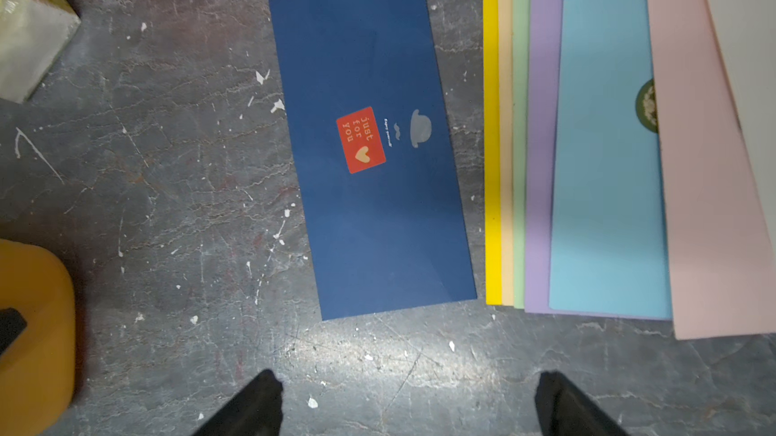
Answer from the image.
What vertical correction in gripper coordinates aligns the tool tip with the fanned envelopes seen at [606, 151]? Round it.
up by 4 cm
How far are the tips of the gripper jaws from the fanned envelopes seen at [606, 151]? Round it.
~17 cm
